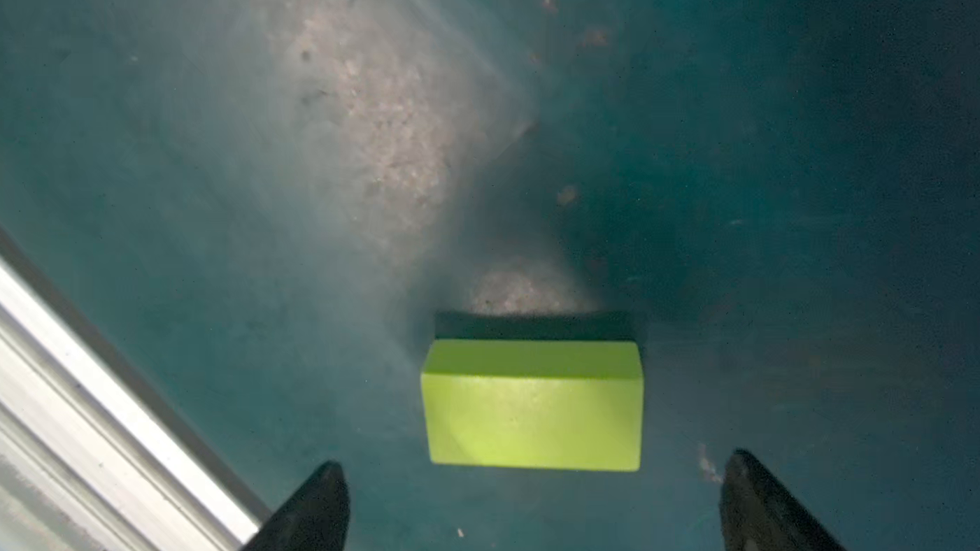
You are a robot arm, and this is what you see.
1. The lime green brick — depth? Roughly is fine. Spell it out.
One hundred eight millimetres
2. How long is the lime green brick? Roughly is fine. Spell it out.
Fifty millimetres
